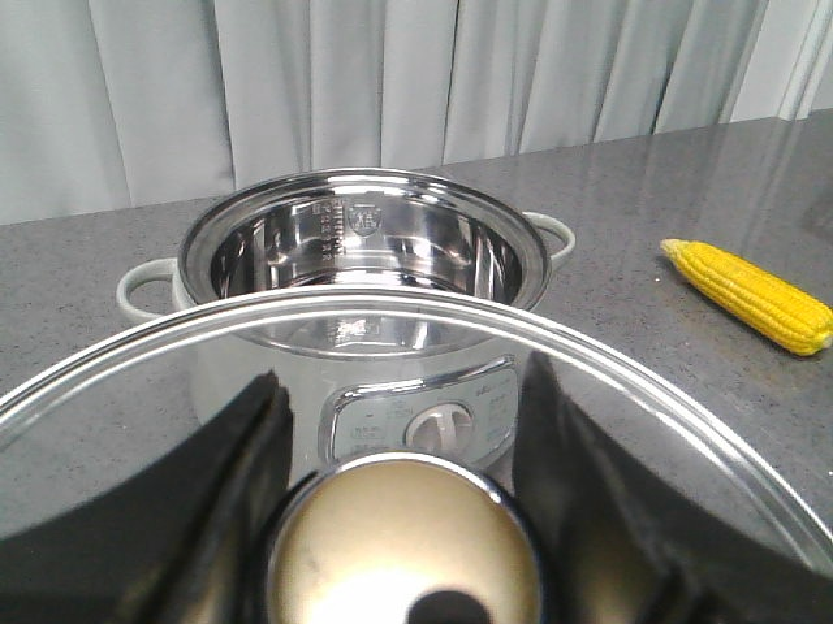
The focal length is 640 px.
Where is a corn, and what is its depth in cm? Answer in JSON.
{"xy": [794, 319], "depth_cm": 53.9}
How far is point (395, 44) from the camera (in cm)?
76.0
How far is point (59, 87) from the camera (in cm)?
62.9
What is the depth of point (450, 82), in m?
0.83
